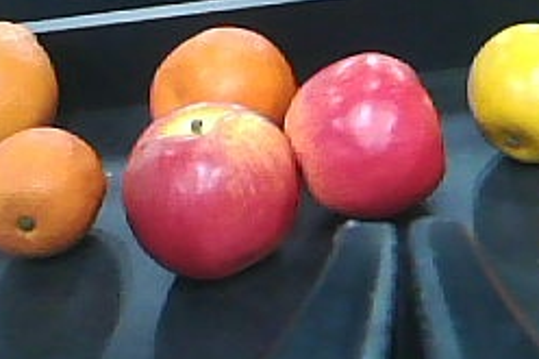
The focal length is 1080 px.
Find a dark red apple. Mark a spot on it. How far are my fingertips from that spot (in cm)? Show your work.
Where the fingertips would meet: pixel (401, 311), depth ≈ 12.0 cm
Dark red apple: pixel (361, 122), depth ≈ 58.7 cm
Forward = object depth − fingertip depth = 58.7 − 12.0 = 46.7 cm
Right of the fingertips ≈ -2.1 cm
Down from the fingertips ≈ 1.5 cm
Total distance = √(forward² + right² + down²) = √(46.7² + (-2.1)² + 1.5²) = 46.8 cm
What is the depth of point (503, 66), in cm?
63.6
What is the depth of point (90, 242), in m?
0.645
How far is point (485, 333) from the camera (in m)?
0.092
